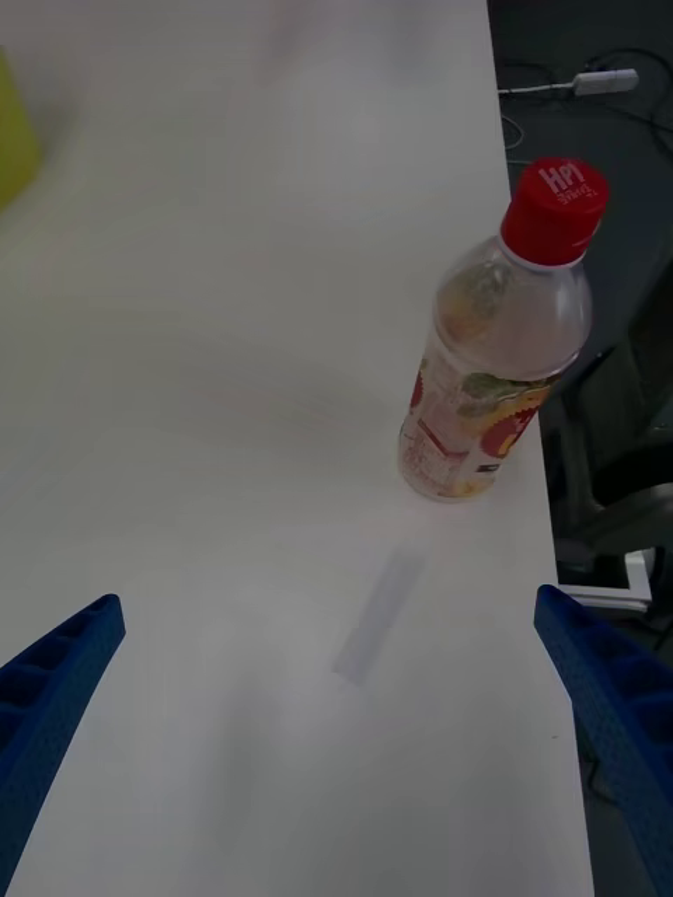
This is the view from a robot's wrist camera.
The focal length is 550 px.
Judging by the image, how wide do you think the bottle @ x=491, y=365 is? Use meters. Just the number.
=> 0.064
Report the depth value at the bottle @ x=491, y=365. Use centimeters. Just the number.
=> 22.7
